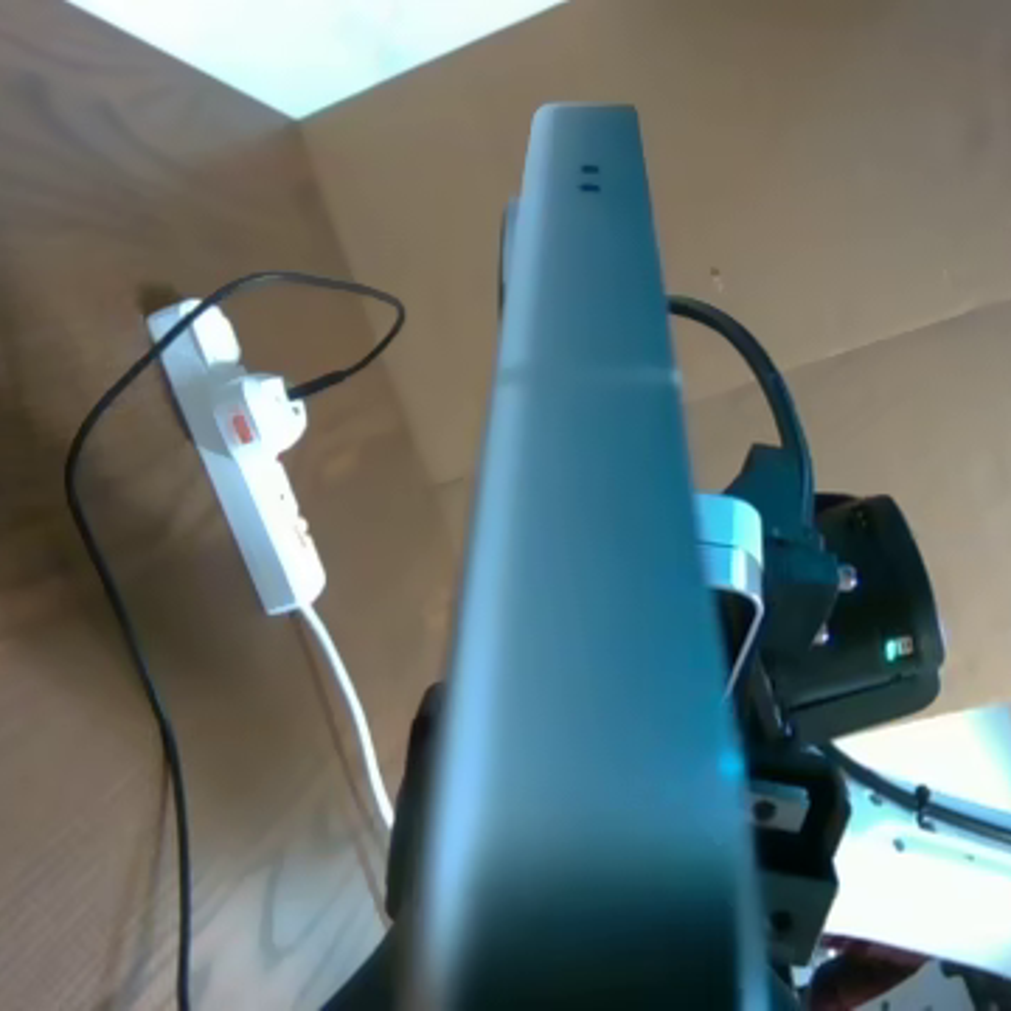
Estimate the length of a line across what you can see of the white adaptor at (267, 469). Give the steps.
Physical span ~ 19.7 cm
Edge pixels: (202, 316), (320, 592)
Apparent span = sqrt((320 - 202)**2 + (592 - 316)**2) = 300 px
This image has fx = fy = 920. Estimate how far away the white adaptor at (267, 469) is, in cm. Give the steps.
Distance = focal length * physical span / apparent span = 920 * 19.7 / 300 = 60.4 cm
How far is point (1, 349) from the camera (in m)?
0.437
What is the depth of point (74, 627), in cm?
42.9
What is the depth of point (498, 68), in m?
0.906
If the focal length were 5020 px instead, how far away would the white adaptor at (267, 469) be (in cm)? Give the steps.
Distance = focal length * physical span / apparent span = 5020 * 19.7 / 300 = 329.6 cm
